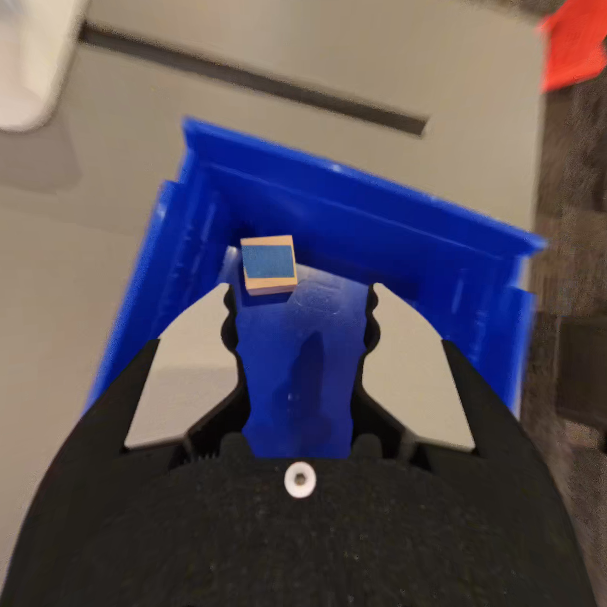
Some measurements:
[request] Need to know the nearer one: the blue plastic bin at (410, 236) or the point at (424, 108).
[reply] blue plastic bin at (410, 236)
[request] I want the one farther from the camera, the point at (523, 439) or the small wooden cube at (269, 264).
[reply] small wooden cube at (269, 264)
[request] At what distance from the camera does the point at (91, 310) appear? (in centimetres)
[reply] 21.1
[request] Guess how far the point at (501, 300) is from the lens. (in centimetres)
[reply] 15.9
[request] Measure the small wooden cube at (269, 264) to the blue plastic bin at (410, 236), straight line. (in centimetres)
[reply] 10.3
